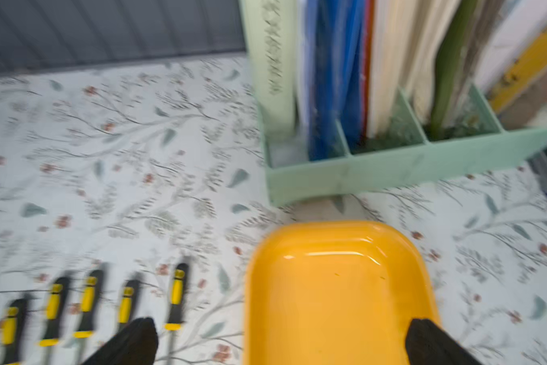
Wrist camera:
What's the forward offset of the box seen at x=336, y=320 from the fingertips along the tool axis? 13.0 cm from the fingertips.
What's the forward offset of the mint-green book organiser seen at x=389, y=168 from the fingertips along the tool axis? 21.0 cm from the fingertips.
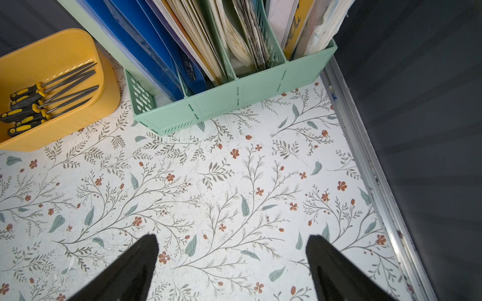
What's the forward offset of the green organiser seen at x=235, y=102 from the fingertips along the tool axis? 25.6 cm from the fingertips.
